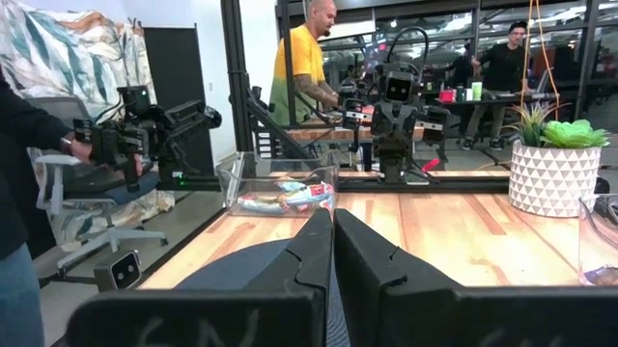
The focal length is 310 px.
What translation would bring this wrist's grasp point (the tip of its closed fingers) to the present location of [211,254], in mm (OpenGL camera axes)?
(-167, -119, -404)

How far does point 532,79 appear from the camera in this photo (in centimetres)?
408.5

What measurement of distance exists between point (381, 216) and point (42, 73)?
270.1 cm

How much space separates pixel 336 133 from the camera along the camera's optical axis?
1.751 metres

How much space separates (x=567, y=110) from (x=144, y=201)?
5.445 metres

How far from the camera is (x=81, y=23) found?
2.391 meters

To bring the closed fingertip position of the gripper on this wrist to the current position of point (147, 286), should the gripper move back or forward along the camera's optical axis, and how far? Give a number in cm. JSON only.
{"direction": "forward", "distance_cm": 32.7}

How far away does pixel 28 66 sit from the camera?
84.42 inches

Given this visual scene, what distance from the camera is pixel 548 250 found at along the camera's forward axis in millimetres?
463

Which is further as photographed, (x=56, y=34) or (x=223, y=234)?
(x=56, y=34)

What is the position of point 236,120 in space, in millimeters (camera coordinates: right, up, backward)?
(-175, 123, -774)

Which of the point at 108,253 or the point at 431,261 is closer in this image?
the point at 431,261

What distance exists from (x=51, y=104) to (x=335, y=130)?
1.972 meters

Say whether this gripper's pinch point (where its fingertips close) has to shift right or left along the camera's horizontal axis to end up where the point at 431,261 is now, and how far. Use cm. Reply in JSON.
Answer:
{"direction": "right", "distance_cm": 16.9}

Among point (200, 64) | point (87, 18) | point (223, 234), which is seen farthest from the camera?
point (200, 64)

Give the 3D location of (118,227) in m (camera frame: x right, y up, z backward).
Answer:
(-1.411, -0.427, -2.332)

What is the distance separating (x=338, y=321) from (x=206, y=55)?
3602 millimetres

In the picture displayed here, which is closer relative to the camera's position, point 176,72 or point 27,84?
point 27,84

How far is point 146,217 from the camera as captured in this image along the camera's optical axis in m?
2.812

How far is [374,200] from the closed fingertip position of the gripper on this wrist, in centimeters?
61.5

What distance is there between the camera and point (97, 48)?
2.496 meters

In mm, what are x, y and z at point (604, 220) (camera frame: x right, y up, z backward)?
(335, -56, -350)

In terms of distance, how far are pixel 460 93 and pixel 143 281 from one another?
13.395 ft

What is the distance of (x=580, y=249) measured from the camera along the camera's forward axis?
1.297ft

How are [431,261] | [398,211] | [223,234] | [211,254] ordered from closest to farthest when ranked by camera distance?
[431,261]
[211,254]
[223,234]
[398,211]

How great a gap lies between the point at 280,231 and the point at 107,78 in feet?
8.938

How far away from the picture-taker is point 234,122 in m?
0.782
